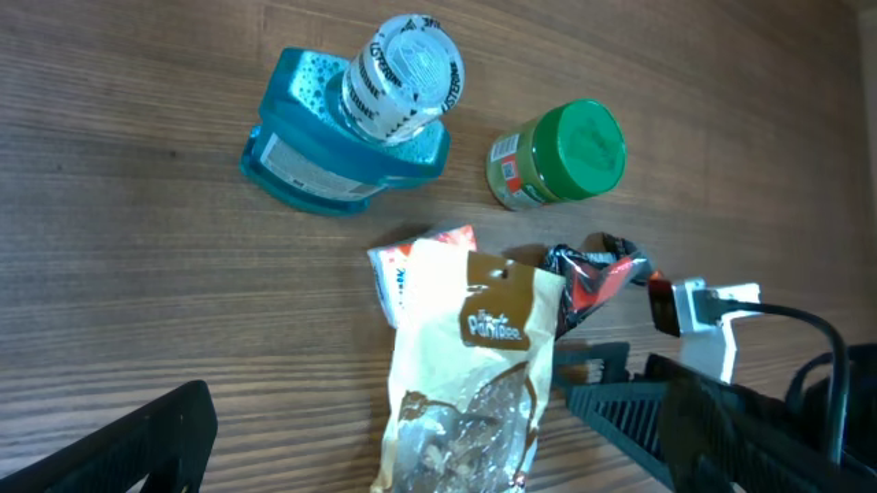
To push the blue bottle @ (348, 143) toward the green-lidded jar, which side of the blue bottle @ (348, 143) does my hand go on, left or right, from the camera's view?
left
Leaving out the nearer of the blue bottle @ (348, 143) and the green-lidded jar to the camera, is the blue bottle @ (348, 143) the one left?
no
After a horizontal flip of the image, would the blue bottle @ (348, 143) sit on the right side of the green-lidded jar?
yes
